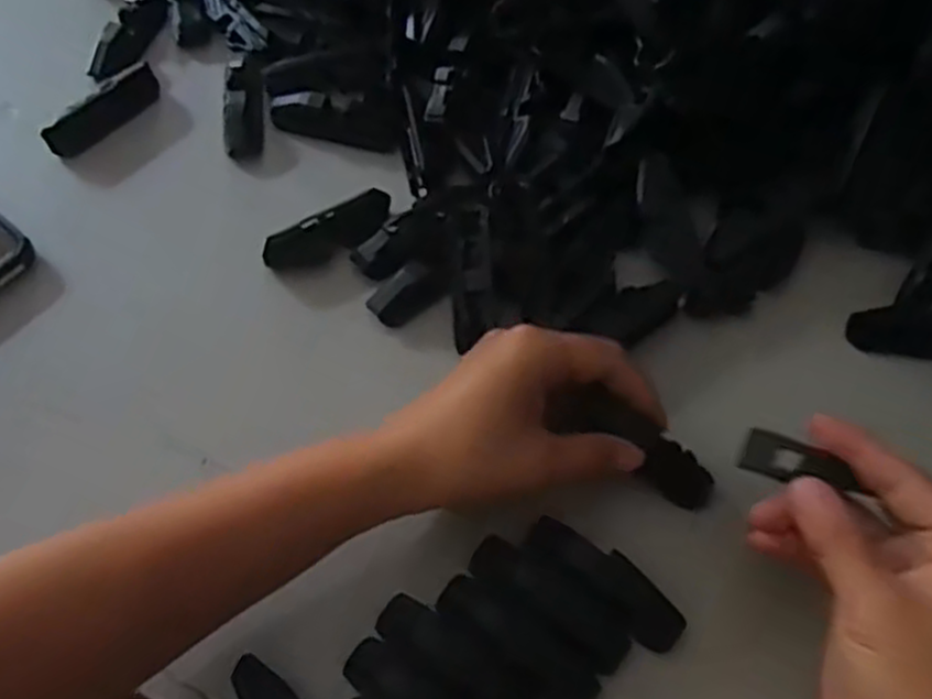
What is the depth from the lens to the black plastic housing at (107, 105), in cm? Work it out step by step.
Opposite edges: (48, 148), (154, 74)
True size across the line of sight ≈ 7.3 cm
Size in the image = √((154 − 48)² + (148 − 74)²) = 129 px
Focal length ≈ 860 px
Depth = focal length × true size ÷ size in the image = 860 × 7.3 ÷ 129 = 48.7 cm
